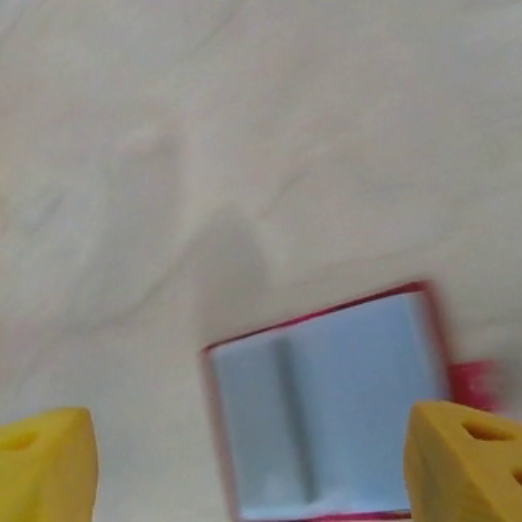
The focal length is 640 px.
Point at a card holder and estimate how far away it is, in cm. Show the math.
Pixel: (327, 407)
Opposite edges: (316, 312), (379, 520)
Size in the image = sqrt((379 - 316)^2 + (520 - 312)^2) = 217 px
True size ≈ 10.4 cm
Depth = focal length * true size / size in the image = 640 * 10.4 / 217 = 30.7 cm
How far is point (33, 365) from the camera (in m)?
0.541
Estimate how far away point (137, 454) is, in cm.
43.4
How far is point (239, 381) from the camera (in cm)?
36.5
